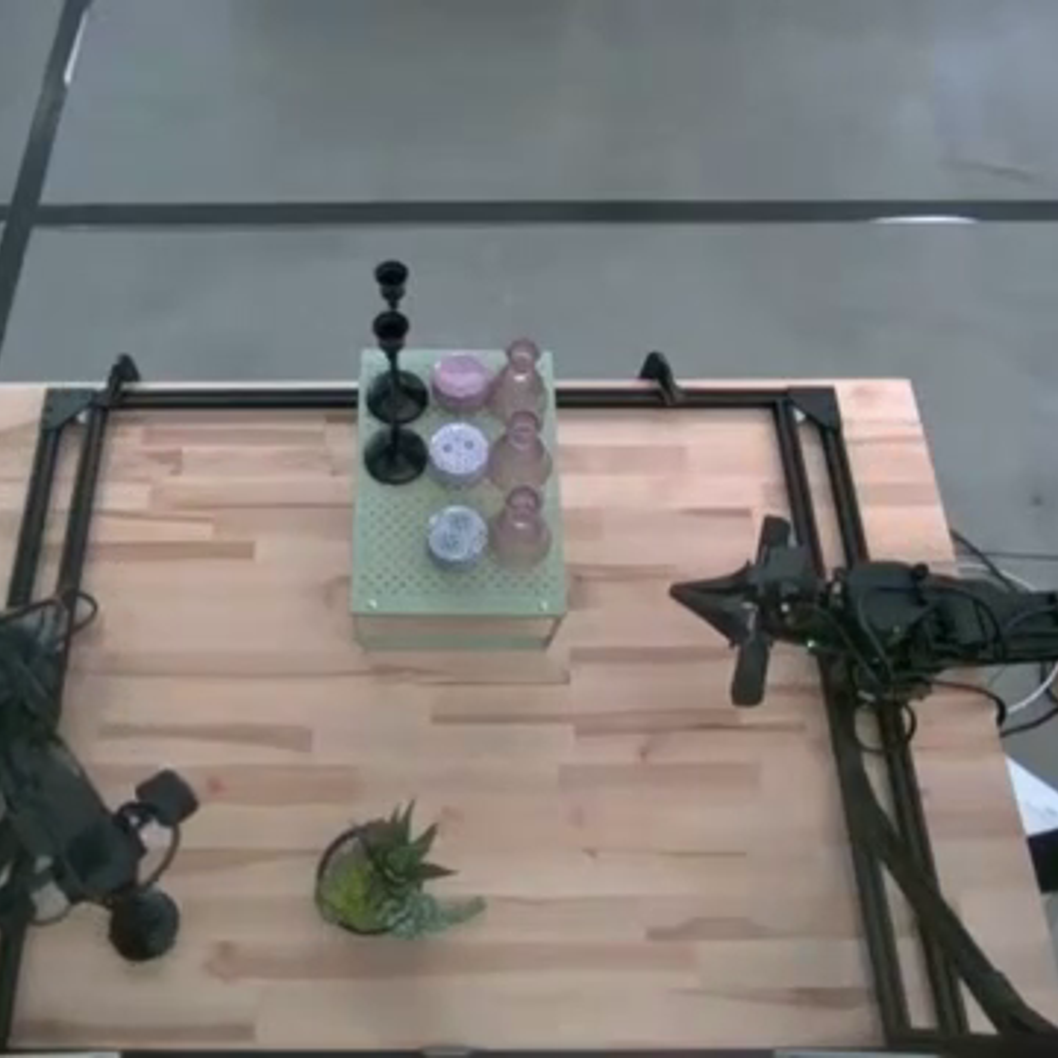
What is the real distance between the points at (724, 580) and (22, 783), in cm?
64.5
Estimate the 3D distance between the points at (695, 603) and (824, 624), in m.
0.119
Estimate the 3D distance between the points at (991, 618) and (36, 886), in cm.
85.4
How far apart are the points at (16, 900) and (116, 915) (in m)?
0.090
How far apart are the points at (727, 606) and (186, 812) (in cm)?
52.8
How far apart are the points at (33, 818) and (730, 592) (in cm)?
64.5
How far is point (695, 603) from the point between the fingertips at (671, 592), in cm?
2.8
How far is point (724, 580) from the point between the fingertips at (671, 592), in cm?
5.2
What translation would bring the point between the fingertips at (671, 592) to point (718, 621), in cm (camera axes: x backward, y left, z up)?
1.7, -4.1, -2.8
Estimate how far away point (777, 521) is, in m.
0.923
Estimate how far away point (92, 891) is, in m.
0.722
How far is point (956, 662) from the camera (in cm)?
82.9
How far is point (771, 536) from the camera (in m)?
0.914
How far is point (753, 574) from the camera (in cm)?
90.3
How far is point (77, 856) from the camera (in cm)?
72.3
